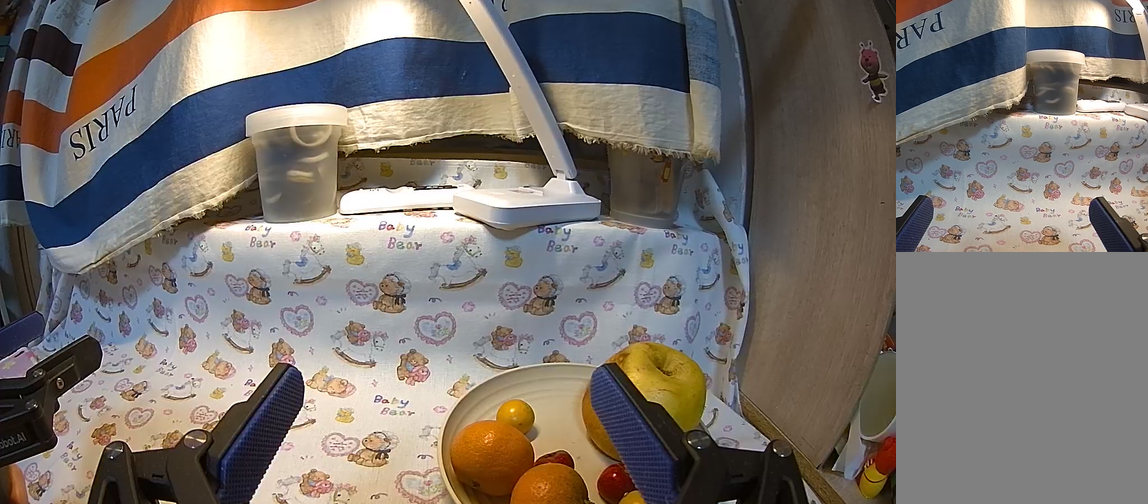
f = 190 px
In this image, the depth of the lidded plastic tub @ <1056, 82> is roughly 29.4 cm.
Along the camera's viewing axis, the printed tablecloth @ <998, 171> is 30.0 cm out.
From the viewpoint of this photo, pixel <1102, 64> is 33.3 cm away.
